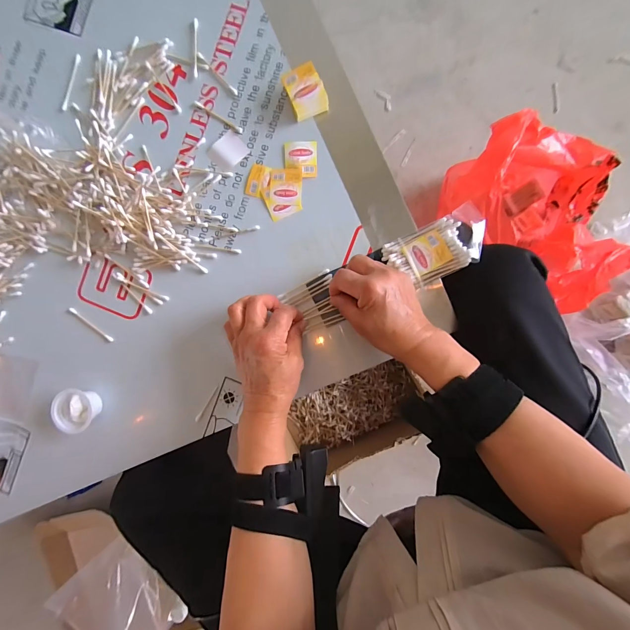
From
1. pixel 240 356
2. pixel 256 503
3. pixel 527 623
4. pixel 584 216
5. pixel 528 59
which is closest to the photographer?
pixel 527 623

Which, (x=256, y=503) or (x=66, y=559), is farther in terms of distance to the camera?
(x=66, y=559)

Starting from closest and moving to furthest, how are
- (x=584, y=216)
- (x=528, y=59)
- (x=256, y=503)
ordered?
(x=256, y=503), (x=584, y=216), (x=528, y=59)

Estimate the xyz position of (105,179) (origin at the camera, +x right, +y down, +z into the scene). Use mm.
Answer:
(-264, -171, 400)

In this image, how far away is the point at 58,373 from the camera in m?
0.420

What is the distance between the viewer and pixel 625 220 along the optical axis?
730 mm

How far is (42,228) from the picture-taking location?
1.362ft

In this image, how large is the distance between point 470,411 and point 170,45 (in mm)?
547

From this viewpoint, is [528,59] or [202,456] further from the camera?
[528,59]

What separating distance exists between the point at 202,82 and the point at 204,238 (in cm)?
19.5

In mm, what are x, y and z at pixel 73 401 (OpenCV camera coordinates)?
(-296, 105, 388)

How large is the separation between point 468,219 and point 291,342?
0.240 metres

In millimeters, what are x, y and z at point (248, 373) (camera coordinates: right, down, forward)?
(-69, 61, 332)

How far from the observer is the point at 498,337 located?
0.330 m

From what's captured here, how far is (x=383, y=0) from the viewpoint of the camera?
84.3 centimetres

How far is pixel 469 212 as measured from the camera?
0.351 m

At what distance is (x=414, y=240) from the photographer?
0.361 meters

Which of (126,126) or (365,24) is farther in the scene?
(365,24)

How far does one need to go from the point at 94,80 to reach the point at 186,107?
0.126 metres

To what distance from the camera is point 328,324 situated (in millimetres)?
390

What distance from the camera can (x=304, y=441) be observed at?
0.812 meters

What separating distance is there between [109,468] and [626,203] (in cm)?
114.5

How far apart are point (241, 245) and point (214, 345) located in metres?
0.131
